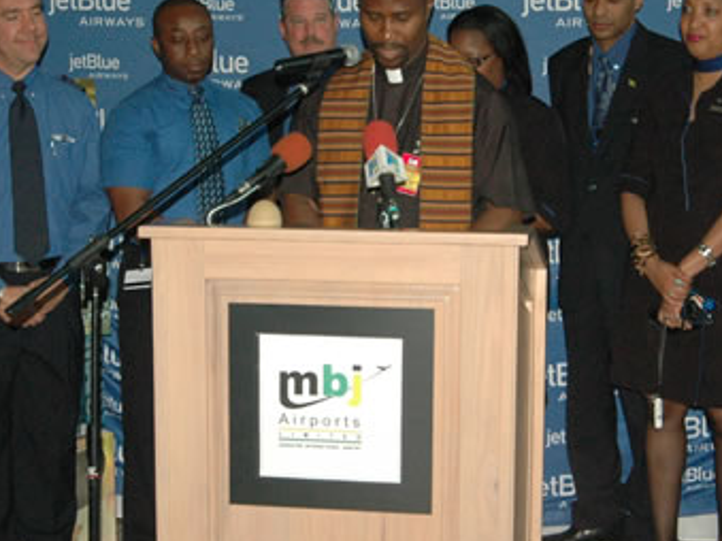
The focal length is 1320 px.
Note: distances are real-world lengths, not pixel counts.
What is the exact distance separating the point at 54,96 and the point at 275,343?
1.87 m

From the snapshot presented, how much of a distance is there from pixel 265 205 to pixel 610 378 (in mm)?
2267

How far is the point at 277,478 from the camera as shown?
2714 millimetres

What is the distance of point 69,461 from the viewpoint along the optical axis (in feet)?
14.4

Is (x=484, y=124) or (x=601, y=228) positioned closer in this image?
(x=484, y=124)

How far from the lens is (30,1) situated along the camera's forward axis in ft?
13.5

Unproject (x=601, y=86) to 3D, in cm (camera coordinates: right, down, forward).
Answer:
(84, -64, 456)

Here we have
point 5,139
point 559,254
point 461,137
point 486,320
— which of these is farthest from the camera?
point 559,254

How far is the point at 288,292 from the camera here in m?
2.67

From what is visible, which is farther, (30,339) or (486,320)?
(30,339)

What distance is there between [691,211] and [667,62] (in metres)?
0.62

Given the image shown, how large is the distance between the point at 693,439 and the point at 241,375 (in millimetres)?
3015

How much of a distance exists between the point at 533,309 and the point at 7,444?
6.90ft

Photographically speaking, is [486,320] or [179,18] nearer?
[486,320]

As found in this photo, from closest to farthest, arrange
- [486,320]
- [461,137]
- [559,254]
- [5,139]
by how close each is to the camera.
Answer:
1. [486,320]
2. [461,137]
3. [5,139]
4. [559,254]

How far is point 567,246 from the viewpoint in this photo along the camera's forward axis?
466cm

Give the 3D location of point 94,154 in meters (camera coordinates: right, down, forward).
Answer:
(-0.85, -0.37, 4.28)

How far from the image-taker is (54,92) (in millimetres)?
4220

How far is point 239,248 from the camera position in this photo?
2.66m

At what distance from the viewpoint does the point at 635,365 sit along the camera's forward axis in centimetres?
421

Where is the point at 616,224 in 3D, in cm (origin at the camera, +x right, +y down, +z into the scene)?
(87, -16, 448)

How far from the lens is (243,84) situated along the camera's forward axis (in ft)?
16.3

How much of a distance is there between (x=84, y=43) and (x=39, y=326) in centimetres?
159
